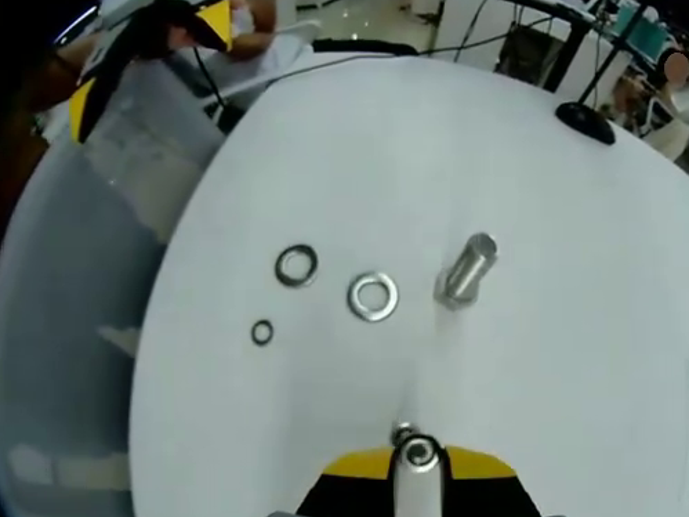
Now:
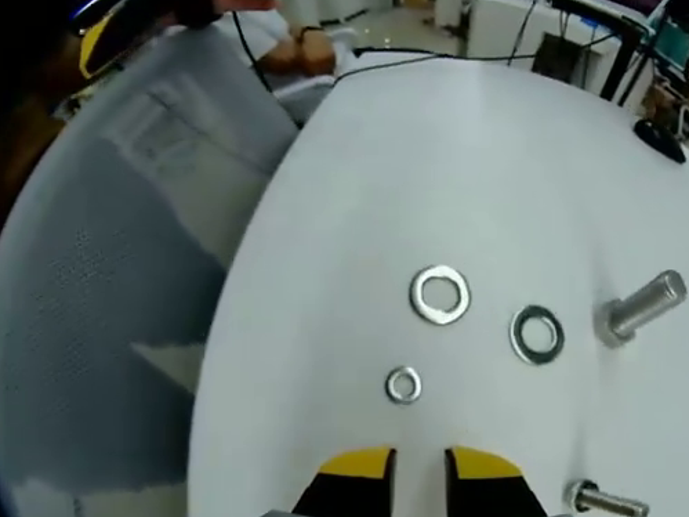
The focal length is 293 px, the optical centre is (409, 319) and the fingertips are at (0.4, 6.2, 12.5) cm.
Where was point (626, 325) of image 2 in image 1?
[461, 289]
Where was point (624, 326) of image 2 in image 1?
[460, 290]
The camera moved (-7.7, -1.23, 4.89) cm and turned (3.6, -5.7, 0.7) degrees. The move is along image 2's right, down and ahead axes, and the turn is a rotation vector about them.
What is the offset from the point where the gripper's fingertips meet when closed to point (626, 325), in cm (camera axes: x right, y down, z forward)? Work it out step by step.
Same point in image 1: (461, 289)
Lens distortion: too large to triangulate
Estimated depth: about 14.1 cm
Right of the camera: about 13.0 cm
Down from the camera: about 0.3 cm
From the fingertips = (right, down, depth) - fingertips = (13.0, 0.3, 14.1) - (0.4, 6.2, 12.5) = (12.6, -5.9, 1.6) cm
Between the fingers? no
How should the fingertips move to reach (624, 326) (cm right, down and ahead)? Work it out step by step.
Same point in image 1: (460, 290)
Lens distortion: too large to triangulate
Estimated depth: about 14.2 cm
Right of the camera: about 13.0 cm
Down from the camera: about 0.4 cm
From the fingertips = (right, down, depth) - fingertips = (13.0, 0.4, 14.2) - (0.4, 6.2, 12.5) = (12.6, -5.8, 1.7) cm
Between the fingers? no
